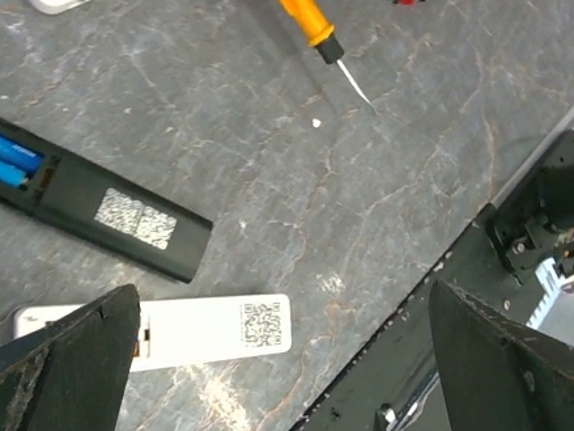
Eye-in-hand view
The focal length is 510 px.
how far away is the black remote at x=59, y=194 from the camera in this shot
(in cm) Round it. The black remote at x=59, y=194 sits about 25 centimeters away.
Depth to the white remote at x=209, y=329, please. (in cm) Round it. The camera is 28 centimeters from the white remote at x=209, y=329.
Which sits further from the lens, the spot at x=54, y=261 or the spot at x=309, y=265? The spot at x=309, y=265, I'd say.
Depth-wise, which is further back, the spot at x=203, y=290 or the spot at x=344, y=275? The spot at x=344, y=275 is further away.
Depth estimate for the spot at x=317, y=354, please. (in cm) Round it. I'd estimate 34 centimeters.
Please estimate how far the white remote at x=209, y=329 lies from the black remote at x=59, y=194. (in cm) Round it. I'd say 11 centimeters.
